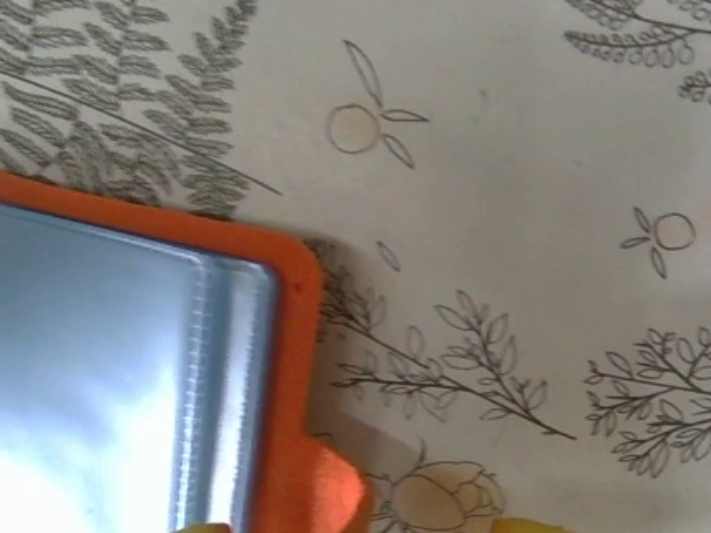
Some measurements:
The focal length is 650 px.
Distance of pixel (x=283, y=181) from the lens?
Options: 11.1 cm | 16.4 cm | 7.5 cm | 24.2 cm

11.1 cm

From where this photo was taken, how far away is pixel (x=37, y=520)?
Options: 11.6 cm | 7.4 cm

11.6 cm

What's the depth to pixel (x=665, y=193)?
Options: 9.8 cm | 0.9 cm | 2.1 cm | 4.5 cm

9.8 cm

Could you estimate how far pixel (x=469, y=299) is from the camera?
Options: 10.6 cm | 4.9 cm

10.6 cm

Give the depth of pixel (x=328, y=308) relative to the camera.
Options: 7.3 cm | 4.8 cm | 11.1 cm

11.1 cm

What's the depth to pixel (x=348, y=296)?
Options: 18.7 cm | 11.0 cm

11.0 cm

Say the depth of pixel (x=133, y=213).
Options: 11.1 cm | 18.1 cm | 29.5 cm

11.1 cm

